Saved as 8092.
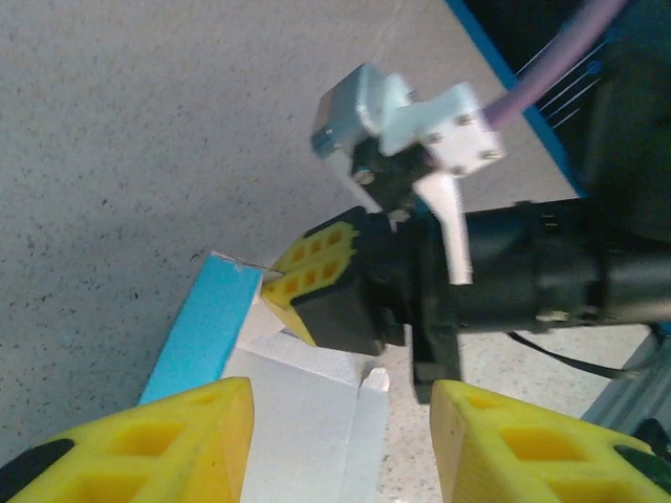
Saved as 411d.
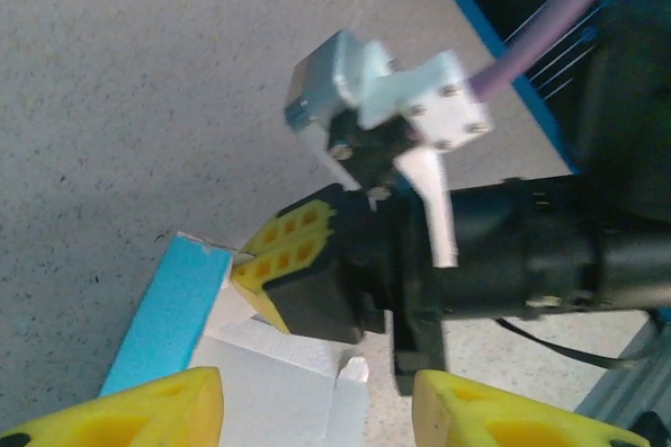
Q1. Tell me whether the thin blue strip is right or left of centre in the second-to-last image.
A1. Left.

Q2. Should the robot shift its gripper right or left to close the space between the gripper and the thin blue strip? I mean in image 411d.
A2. Left.

